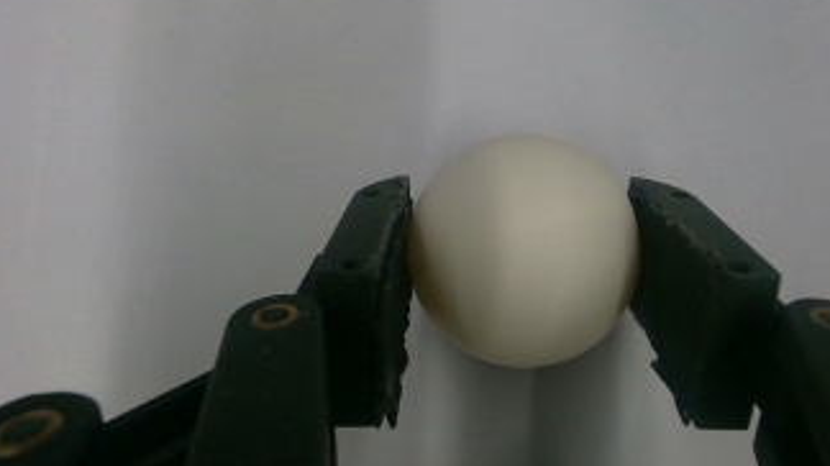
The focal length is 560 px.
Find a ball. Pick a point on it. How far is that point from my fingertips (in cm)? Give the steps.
Where the fingertips would meet: at (518, 224), depth ≈ 11.4 cm
Ball: at (526, 265), depth ≈ 7.4 cm
Ahead = object depth − fingertip depth = 7.4 − 11.4 = -4.0 cm
Right of the fingertips ≈ -0.2 cm
Down from the fingertips ≈ 0.3 cm
Distance = √(ahead² + right² + down²) = √((-4.0)² + (-0.2)² + 0.3²) = 4.0 cm
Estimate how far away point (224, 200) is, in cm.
13.1
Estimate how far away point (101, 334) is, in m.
0.130
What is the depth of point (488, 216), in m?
0.076
